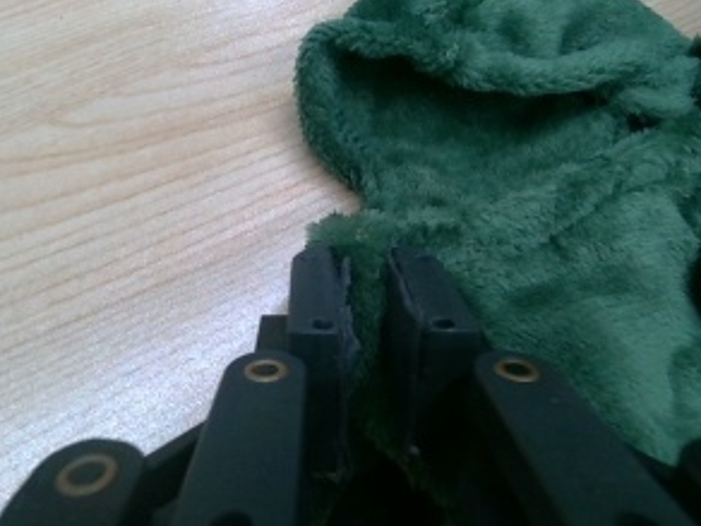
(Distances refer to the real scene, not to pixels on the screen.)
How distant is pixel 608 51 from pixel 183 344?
11.2 centimetres

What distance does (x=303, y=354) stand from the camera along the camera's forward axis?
2.87 inches

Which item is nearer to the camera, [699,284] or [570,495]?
[570,495]

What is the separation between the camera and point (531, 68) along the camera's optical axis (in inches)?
4.24

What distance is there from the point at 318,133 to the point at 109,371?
0.067 meters

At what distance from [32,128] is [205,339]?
0.212 feet

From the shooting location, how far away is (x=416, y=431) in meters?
0.078

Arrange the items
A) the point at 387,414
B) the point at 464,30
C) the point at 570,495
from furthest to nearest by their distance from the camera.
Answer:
the point at 464,30
the point at 387,414
the point at 570,495

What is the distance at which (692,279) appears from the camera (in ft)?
0.341

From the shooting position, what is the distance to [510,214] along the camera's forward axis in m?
0.100

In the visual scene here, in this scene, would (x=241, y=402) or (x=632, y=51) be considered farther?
(x=632, y=51)

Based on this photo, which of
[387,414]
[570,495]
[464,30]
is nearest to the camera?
[570,495]

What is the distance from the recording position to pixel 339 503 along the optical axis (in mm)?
83

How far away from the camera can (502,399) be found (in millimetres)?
64

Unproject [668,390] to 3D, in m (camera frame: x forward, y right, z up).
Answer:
(0.091, 0.053, -0.021)

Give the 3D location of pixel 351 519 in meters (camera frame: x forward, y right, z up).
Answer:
(0.082, 0.000, -0.040)

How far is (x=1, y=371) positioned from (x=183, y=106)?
71 mm

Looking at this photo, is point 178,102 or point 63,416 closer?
point 63,416

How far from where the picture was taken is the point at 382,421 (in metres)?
0.085

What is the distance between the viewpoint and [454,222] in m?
0.099

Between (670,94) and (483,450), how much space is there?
98 millimetres

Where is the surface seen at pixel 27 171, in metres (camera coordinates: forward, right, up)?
(0.111, -0.072, 0.020)

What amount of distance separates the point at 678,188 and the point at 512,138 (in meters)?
0.033
